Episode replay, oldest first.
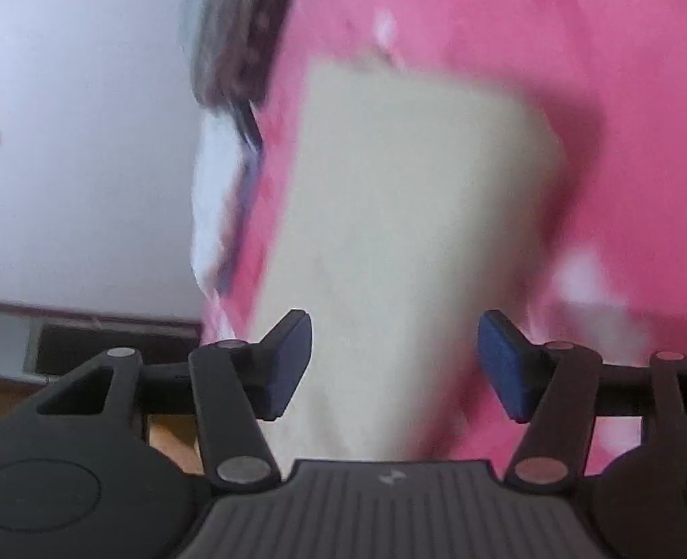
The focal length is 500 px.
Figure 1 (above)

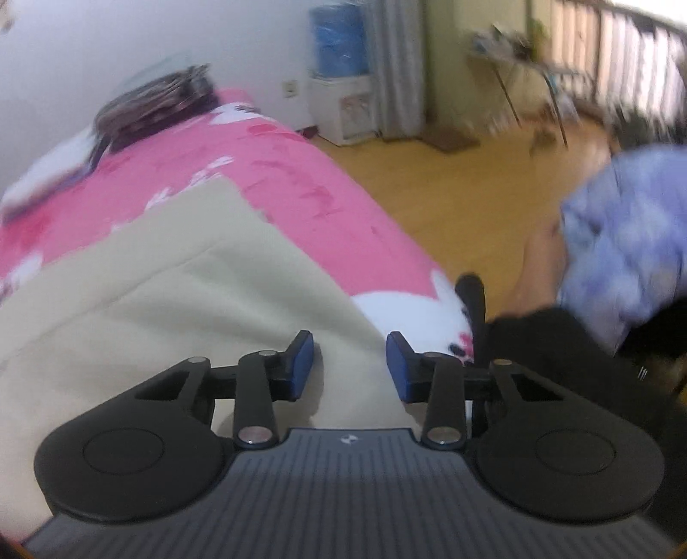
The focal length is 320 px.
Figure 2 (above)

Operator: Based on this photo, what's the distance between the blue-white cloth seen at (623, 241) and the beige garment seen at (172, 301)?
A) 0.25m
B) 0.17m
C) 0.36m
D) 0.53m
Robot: D
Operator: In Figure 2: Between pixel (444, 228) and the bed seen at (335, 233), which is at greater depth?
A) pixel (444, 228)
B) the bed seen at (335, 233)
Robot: A
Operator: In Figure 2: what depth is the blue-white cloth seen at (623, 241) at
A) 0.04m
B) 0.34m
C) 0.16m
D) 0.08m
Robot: B
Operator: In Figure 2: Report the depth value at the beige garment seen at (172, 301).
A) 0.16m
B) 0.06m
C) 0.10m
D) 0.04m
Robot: A
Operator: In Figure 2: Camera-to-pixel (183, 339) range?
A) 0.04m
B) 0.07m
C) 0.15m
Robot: C
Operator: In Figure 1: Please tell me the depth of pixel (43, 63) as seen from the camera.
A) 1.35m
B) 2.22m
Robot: A
